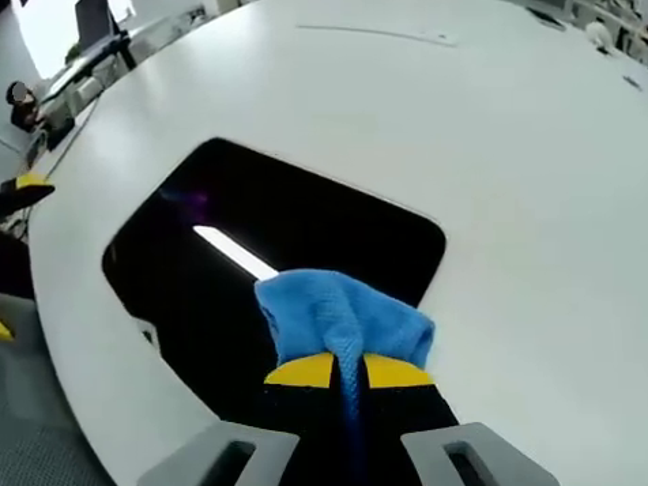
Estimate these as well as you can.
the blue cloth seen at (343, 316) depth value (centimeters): 12.1
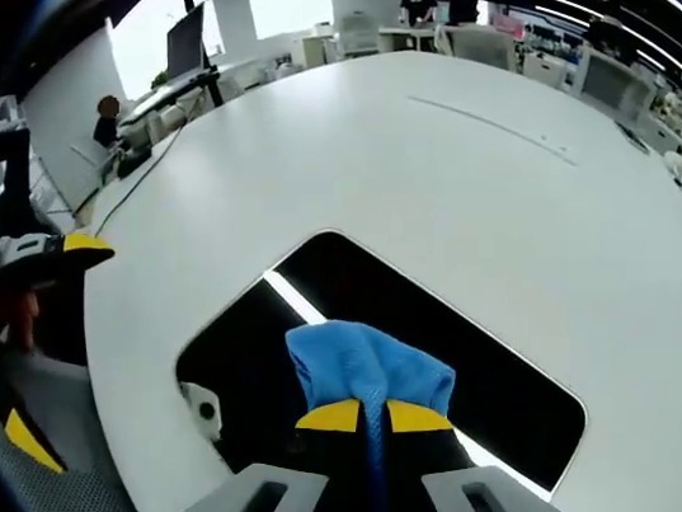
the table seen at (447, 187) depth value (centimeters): 22.8
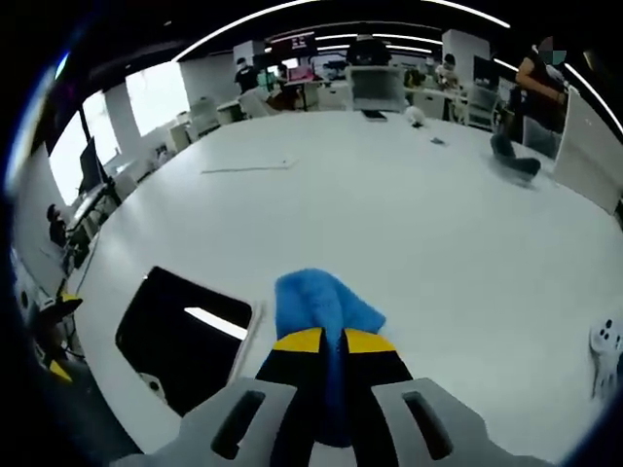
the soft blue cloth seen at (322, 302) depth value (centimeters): 12.1
